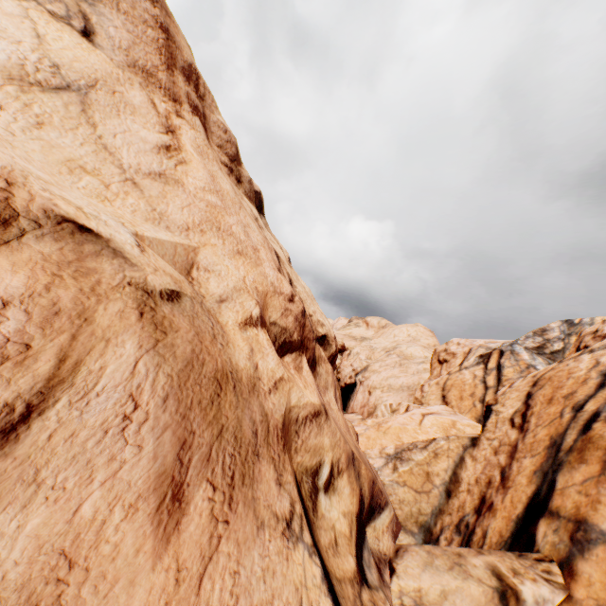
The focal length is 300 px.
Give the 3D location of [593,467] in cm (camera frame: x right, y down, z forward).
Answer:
(746, 422, 779)

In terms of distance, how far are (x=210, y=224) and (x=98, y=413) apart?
137 inches

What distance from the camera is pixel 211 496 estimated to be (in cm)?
261

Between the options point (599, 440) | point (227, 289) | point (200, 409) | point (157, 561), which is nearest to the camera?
point (157, 561)

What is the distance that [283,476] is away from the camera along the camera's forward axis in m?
3.60

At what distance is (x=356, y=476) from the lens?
18.2 ft

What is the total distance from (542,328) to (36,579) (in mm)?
29354

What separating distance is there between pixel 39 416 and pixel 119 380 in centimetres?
47

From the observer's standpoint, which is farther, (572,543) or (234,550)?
(572,543)

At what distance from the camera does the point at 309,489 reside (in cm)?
440

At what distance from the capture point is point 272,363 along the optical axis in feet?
14.9

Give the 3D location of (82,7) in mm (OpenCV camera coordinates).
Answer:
(-3533, -4749, 4863)

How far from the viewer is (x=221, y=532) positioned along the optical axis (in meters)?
2.54

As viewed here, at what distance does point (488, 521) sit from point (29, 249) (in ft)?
47.4

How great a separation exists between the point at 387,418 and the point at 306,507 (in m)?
22.7

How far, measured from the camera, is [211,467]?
8.91ft

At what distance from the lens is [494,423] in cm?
1470

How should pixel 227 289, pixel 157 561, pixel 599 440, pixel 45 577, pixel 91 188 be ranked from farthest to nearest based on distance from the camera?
pixel 599 440, pixel 227 289, pixel 91 188, pixel 157 561, pixel 45 577

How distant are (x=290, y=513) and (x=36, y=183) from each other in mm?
4033

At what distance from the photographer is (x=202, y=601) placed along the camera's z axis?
2.24 meters

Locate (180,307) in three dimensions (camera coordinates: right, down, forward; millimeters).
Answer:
(-1279, 44, 3160)

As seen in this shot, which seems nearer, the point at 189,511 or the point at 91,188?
the point at 189,511

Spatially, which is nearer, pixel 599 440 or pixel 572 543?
pixel 572 543
